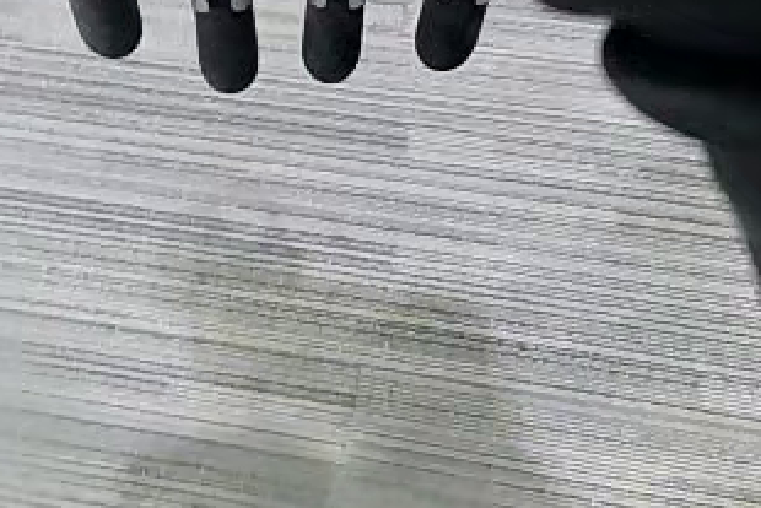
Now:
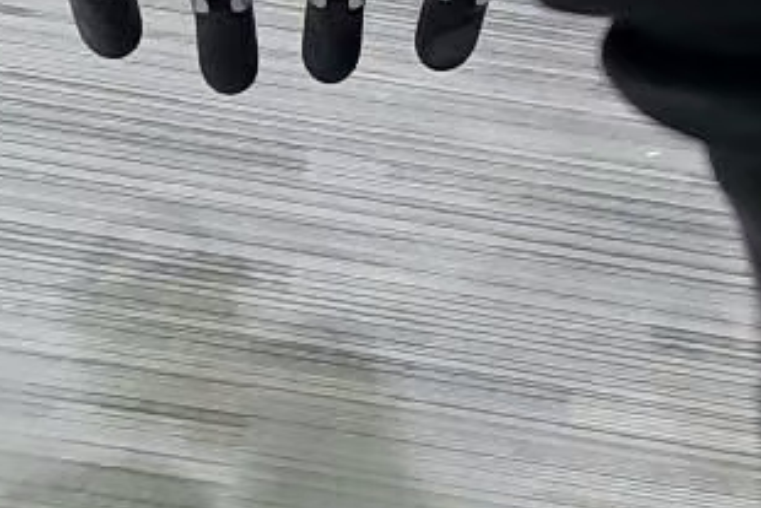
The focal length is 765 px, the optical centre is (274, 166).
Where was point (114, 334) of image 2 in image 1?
[223, 315]
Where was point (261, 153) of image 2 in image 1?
[360, 131]
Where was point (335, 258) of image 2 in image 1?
[442, 238]
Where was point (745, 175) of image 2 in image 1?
on the gripper
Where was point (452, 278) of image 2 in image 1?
[567, 257]
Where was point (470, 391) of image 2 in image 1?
[588, 373]
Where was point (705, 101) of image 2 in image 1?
on the gripper
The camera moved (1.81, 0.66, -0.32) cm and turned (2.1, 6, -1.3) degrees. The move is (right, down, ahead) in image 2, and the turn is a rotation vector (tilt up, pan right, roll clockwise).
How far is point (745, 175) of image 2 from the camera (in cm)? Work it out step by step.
Same point in image 1: it moves with the camera, so can't triangulate
Depth ≈ 6.9 cm
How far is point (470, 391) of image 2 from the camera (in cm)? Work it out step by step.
Same point in image 1: (588, 373)
Lens distortion: small
Corrected for the turn = (588, 373) rotated by (-2.1, -6, 1.3) degrees = (496, 401)
Disparity in x = 496 − 470 = 26 px
Pixels from centre = 496 − 274 = 222 px
Depth = (focal length × move right − pixels from centre × move ahead) / disparity = (765 × 1.81 − 222 × (-0.32)) / 26 = (1384.65 − (-71.04)) / 26 = 1455.69 / 26 = 56.0 cm
